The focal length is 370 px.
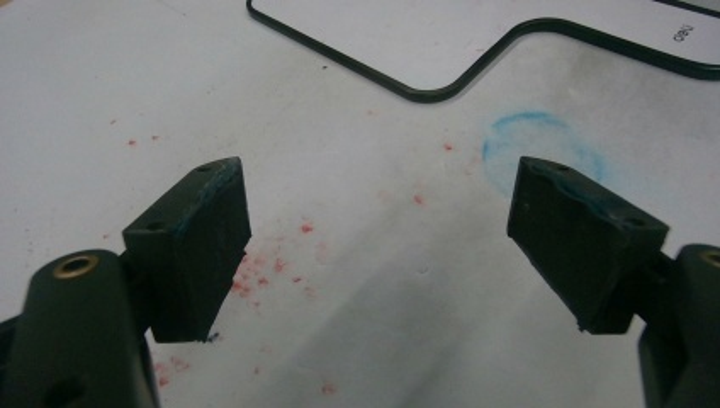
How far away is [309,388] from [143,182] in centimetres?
12.2

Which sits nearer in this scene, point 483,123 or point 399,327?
point 399,327

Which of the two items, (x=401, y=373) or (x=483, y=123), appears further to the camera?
(x=483, y=123)

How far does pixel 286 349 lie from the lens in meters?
0.123

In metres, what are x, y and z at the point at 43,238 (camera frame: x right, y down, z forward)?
(-0.140, 0.015, 0.161)

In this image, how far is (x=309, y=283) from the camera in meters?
0.134

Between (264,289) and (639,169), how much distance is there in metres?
0.149

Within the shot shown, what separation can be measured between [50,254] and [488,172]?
188mm

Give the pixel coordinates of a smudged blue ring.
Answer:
[544,148]

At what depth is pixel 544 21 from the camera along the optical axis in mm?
186

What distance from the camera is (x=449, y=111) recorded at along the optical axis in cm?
16.8

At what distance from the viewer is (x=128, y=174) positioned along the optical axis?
17.5 centimetres

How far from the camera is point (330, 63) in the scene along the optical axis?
197 millimetres

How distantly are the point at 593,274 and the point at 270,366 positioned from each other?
0.321ft

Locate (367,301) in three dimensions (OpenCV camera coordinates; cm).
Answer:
(0.3, 3.4, 12.8)

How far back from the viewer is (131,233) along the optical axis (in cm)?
7.1

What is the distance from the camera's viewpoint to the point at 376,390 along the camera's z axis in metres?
0.113

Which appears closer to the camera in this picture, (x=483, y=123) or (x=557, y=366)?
(x=557, y=366)
